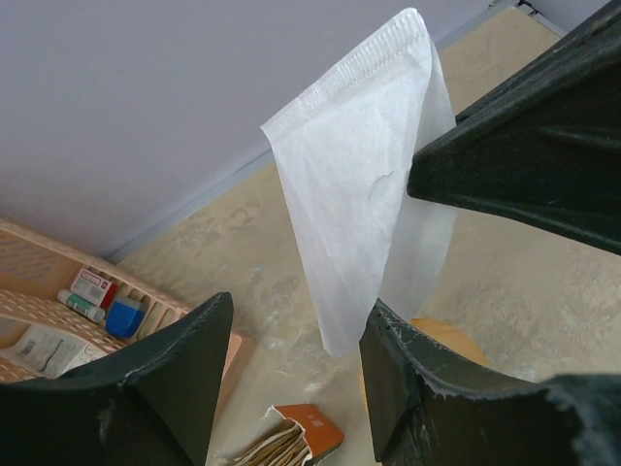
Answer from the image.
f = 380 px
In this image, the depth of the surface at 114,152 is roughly 479 millimetres.
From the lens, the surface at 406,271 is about 122 millimetres away.
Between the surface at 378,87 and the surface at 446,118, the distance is 20 millimetres.
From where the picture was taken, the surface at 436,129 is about 100 millimetres away.
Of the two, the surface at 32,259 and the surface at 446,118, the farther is the surface at 32,259.
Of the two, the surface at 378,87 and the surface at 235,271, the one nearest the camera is the surface at 378,87.
